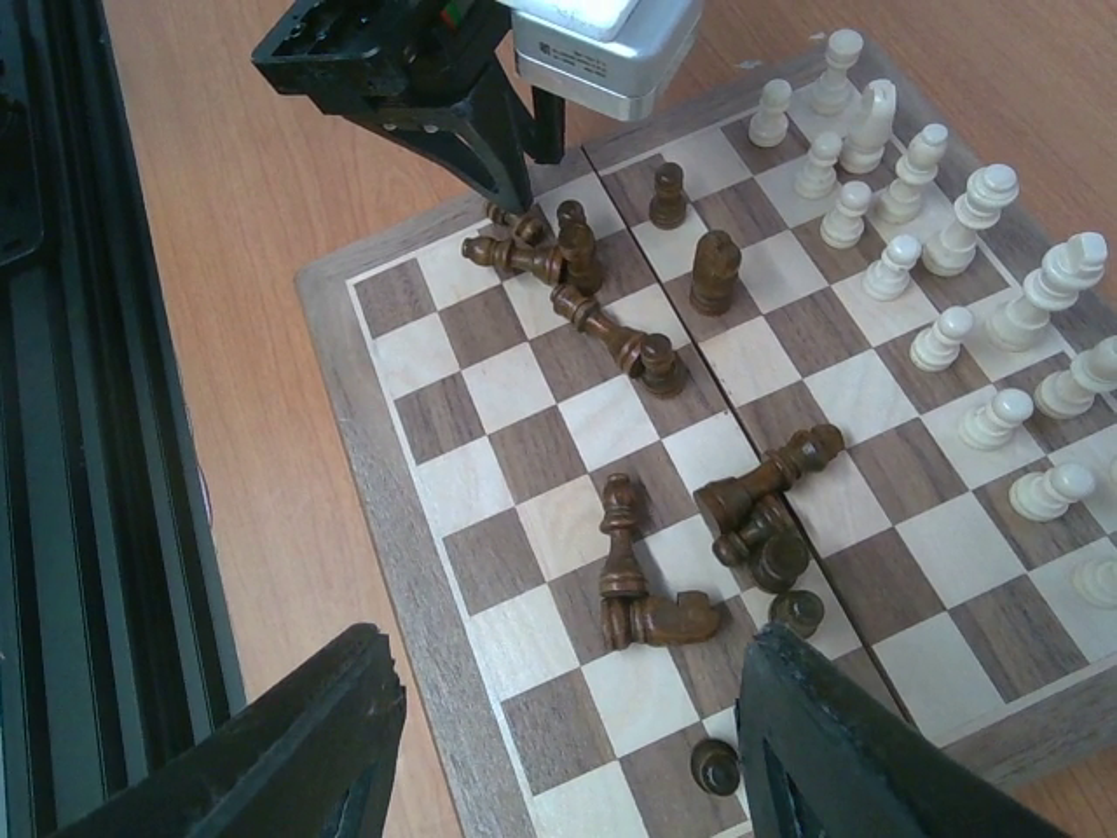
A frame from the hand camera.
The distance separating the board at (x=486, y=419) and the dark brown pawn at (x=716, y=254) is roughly 4.2 inches.
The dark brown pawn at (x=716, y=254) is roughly 0.6 inches across.
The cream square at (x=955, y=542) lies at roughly 9.0 inches from the camera.
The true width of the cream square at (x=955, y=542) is 1.2 inches.
